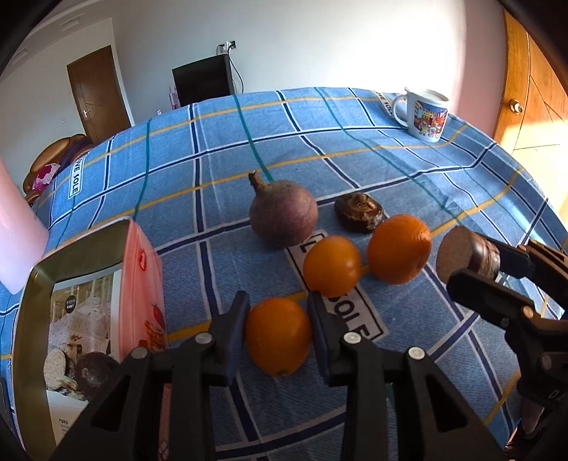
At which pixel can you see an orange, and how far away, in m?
(279, 335), 0.090 m

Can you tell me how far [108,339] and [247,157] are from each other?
248 millimetres

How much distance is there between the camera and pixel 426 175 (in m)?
0.215

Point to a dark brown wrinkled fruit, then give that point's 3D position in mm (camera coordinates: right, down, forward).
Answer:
[359,212], at (62, -23, 156)

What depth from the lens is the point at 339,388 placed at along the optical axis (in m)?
0.094

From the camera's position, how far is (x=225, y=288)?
0.139m

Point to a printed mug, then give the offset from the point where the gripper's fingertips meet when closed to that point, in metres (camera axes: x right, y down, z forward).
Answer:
(426,115), offset (0.269, -0.264, 0.142)

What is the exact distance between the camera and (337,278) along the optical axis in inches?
4.49

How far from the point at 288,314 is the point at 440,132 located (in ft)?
1.463

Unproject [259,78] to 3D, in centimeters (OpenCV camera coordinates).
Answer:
(-12.7, -115.1, 119.8)

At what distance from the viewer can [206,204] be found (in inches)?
7.88

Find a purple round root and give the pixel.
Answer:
[283, 213]

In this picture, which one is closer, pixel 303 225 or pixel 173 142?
pixel 303 225

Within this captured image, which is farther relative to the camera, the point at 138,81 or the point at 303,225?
the point at 138,81

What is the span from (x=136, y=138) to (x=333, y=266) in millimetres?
352

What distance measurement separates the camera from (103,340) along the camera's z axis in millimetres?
110

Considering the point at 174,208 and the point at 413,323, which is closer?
the point at 413,323

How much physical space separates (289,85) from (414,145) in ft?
4.241

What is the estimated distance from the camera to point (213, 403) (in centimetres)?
9.1

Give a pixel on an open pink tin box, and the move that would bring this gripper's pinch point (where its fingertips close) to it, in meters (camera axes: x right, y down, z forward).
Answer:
(107,284), offset (-0.147, 0.001, 0.012)

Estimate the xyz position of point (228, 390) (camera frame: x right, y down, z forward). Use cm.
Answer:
(-2.7, 8.0, 9.6)

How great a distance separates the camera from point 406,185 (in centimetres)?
20.5
